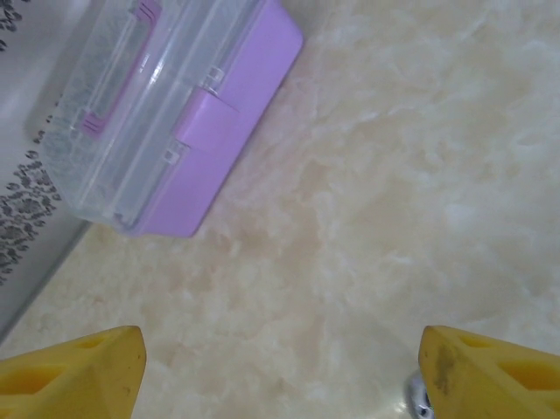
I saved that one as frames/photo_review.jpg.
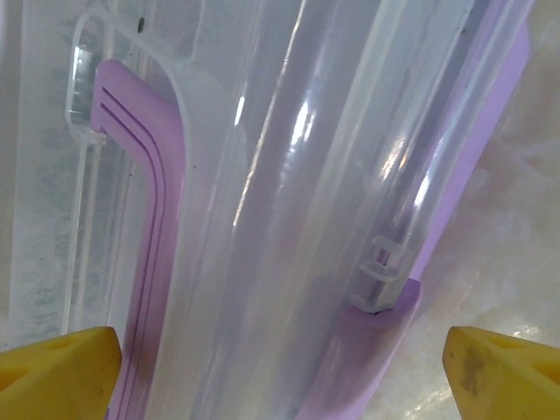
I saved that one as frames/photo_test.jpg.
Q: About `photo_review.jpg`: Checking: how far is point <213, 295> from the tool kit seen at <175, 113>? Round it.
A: 18 cm
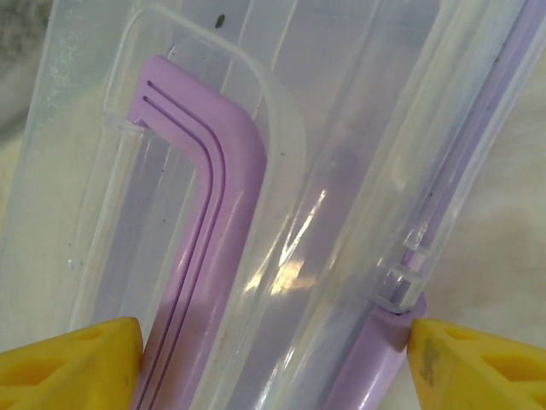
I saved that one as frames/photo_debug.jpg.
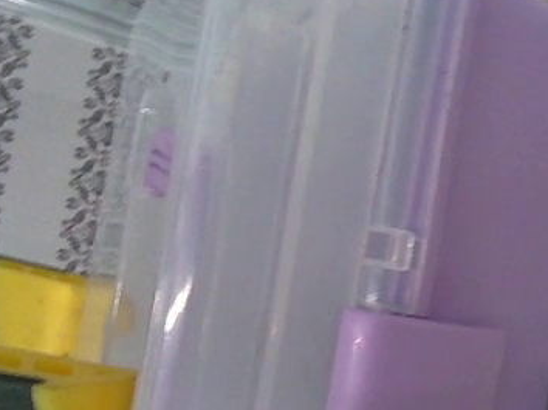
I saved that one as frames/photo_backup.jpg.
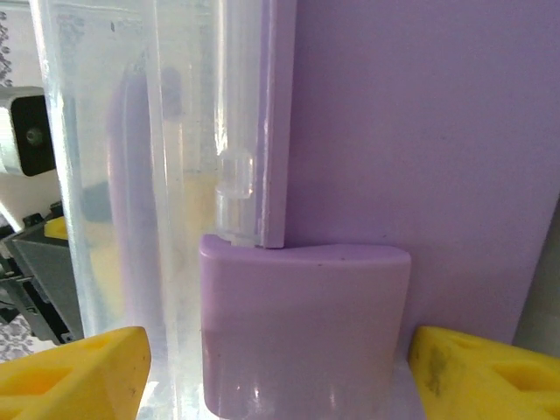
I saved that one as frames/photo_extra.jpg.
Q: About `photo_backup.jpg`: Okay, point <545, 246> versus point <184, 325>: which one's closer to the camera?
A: point <184, 325>
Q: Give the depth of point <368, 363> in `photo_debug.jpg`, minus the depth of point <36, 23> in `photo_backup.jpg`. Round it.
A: -64 cm
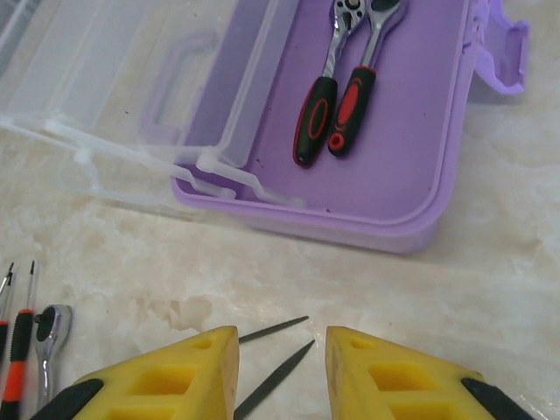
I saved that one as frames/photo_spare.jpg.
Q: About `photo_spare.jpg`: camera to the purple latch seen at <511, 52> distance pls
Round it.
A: 21 cm
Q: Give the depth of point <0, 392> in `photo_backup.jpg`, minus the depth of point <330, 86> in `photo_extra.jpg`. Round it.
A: 8 cm
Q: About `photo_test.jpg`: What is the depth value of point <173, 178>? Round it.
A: 8 cm
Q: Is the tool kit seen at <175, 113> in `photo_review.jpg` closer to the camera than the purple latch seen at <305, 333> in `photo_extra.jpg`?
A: no
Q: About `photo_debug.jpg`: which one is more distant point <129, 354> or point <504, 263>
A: point <504, 263>
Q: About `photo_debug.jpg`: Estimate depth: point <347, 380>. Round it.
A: 9 cm
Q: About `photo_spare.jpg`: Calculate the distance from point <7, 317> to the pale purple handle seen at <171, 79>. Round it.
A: 29 cm
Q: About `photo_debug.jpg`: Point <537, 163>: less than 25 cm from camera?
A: yes
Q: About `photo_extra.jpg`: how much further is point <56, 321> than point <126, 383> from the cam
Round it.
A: 8 cm
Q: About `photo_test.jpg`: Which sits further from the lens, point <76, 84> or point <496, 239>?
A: point <76, 84>
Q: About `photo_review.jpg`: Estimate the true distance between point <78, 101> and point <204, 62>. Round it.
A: 14 cm
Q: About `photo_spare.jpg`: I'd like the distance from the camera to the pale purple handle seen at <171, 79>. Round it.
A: 36 cm
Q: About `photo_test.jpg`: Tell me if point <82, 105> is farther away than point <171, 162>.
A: yes
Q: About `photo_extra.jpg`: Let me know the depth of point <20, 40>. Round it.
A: 63 cm
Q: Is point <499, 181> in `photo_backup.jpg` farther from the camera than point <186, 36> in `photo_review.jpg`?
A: no
